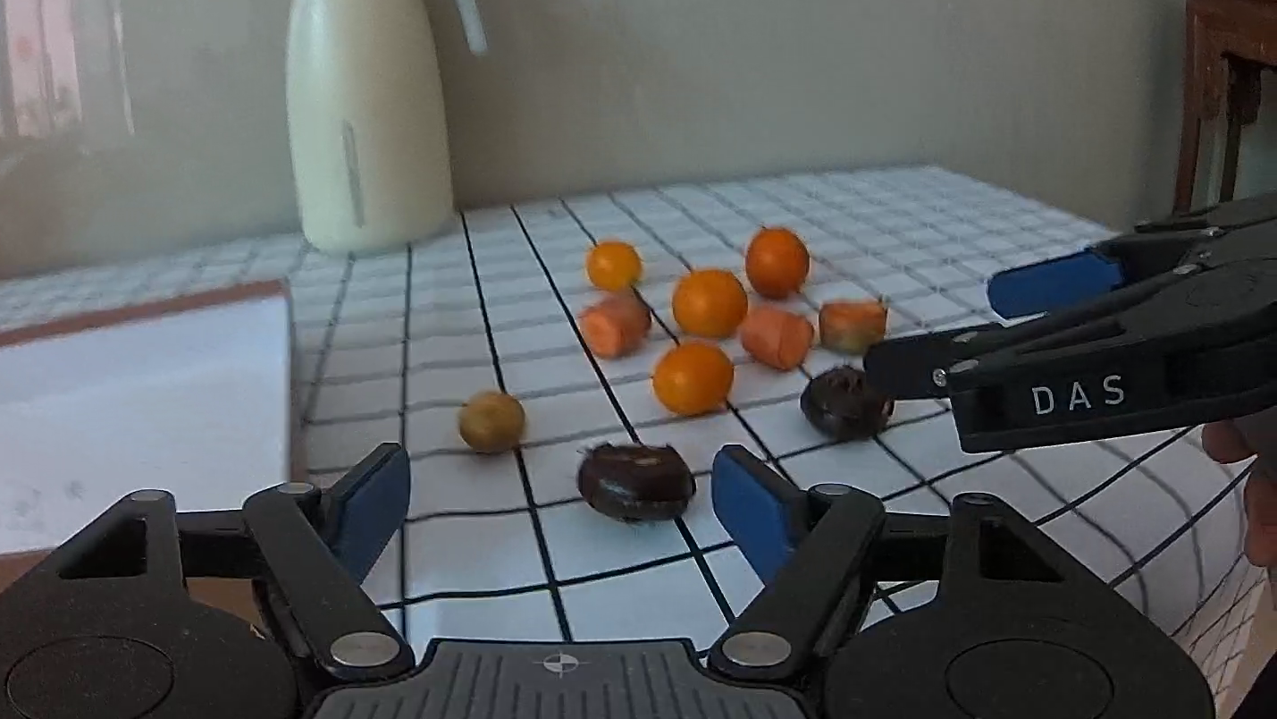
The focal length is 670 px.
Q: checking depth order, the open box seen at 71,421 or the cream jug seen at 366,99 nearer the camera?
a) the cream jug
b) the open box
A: b) the open box
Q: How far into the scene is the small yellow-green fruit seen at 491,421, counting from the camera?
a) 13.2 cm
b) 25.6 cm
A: b) 25.6 cm
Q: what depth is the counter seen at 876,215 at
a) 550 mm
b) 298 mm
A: a) 550 mm
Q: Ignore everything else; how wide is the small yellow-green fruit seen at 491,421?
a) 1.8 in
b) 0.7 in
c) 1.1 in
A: c) 1.1 in
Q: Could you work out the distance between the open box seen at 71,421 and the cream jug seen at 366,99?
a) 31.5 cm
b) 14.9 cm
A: a) 31.5 cm
